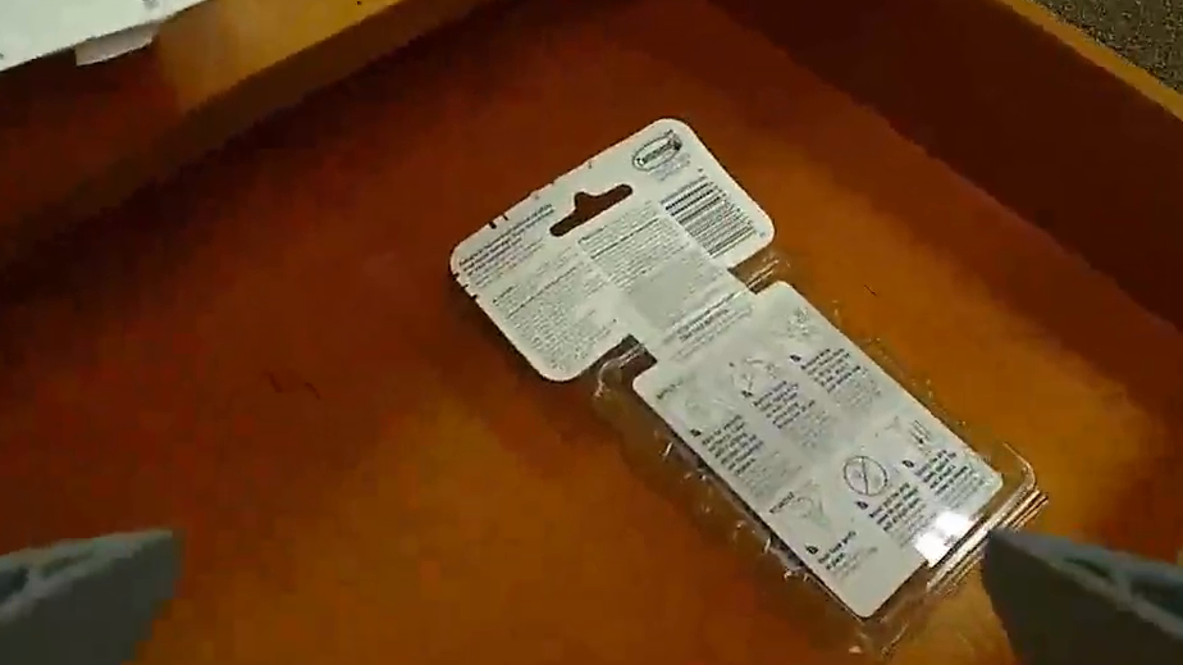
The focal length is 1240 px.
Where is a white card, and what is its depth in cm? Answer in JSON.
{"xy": [793, 417], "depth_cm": 36.1}
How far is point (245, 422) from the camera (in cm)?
36.2
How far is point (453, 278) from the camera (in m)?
0.410
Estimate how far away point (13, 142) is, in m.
0.284
